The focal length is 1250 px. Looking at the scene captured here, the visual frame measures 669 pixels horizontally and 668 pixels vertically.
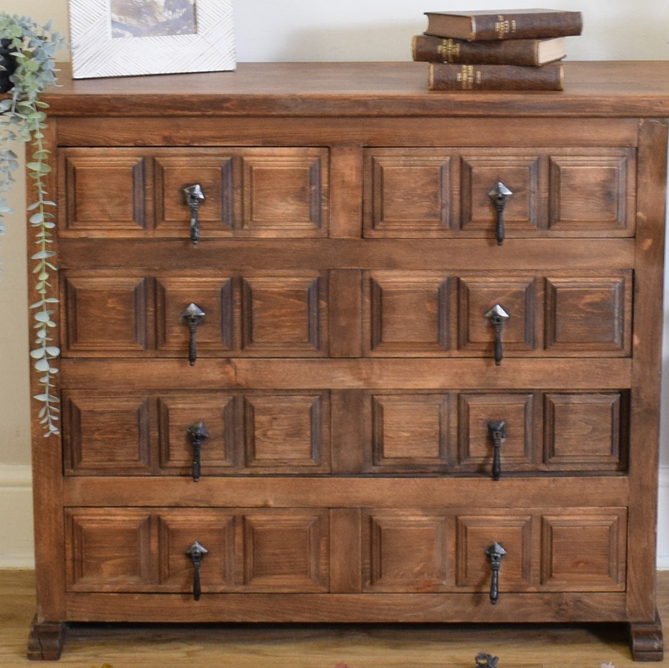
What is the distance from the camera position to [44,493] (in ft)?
6.91

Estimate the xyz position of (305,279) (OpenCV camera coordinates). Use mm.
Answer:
(-47, -88, 2014)

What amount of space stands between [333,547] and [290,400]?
0.27 m

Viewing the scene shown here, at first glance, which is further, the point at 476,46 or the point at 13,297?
the point at 13,297

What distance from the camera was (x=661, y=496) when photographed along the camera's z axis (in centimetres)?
251

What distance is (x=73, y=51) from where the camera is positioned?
206 centimetres

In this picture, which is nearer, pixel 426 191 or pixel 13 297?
pixel 426 191

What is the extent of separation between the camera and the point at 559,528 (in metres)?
2.11

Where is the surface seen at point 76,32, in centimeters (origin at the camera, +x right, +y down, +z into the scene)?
(-42, -49, 205)

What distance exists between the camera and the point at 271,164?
197 cm

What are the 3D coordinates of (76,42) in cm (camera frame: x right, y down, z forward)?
(-42, -48, 206)

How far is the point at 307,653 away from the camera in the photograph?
2.19 meters

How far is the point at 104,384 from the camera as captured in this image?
2.06 meters

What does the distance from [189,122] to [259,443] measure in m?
0.54

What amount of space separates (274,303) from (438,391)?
0.31 meters

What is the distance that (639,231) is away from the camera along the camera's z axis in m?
1.98

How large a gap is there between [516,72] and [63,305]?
0.81m

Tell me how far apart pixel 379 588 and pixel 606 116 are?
2.87 feet

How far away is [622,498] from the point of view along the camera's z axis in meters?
2.10

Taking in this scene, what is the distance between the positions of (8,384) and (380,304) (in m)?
0.88

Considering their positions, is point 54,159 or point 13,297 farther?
point 13,297
